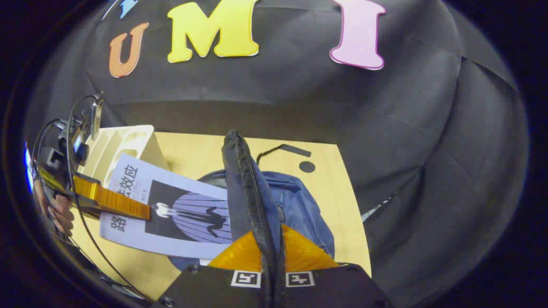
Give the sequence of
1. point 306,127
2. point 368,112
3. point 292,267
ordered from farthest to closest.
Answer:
point 306,127
point 368,112
point 292,267

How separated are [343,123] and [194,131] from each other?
2.031ft

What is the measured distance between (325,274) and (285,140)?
0.655 metres

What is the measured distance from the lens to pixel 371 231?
2.673ft

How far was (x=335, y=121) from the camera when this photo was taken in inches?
23.37

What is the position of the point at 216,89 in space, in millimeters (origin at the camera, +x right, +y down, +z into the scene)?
(-201, -261, 555)

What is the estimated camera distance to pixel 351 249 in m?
0.336

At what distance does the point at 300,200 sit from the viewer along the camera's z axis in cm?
42.6

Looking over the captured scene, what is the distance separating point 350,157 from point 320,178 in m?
0.233

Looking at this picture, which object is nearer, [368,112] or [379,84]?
[379,84]

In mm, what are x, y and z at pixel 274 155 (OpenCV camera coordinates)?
(3, 3, 634)

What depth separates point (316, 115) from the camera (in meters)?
0.587

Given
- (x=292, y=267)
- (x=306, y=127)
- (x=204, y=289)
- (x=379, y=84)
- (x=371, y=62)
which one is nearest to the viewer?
(x=204, y=289)

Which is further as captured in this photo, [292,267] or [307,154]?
[307,154]

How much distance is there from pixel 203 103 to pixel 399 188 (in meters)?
0.998

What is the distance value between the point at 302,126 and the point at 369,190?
521mm

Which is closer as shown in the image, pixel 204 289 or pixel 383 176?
pixel 204 289

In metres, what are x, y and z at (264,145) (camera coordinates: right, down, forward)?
(-0.035, -0.041, 0.680)

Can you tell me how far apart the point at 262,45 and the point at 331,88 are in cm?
26.7

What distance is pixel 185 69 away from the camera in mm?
514

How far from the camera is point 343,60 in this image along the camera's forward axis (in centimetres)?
41.6

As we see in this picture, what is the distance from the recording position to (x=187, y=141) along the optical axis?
686mm

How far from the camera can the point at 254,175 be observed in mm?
139
